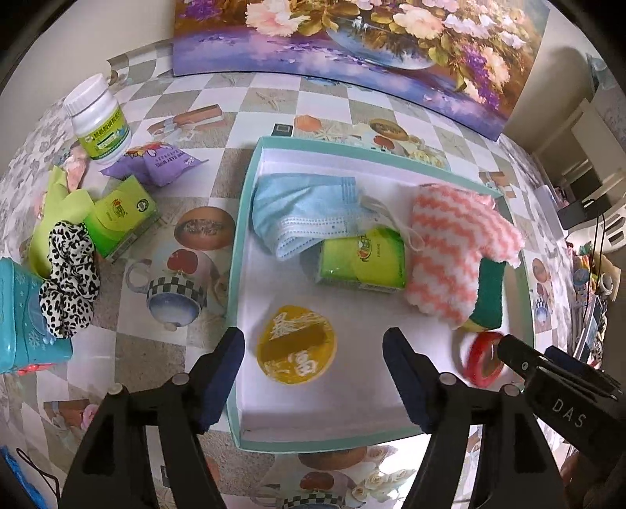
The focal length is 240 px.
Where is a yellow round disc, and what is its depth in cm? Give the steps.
Location: (296, 345)
Endpoints: (264, 329), (328, 364)
Apparent size = sqrt((328 - 264)**2 + (364 - 329)**2) = 73 px
Real size ~ 4.6 cm
Distance = focal length * real size / apparent size = 240 * 4.6 / 73 = 15.1 cm
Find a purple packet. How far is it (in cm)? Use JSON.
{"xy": [157, 161], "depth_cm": 14.9}
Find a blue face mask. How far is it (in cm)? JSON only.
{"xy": [301, 204], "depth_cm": 15.4}
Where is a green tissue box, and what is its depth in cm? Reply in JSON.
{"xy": [121, 215], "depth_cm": 14.3}
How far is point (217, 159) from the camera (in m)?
0.20
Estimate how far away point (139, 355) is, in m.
0.14
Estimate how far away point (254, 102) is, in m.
0.23
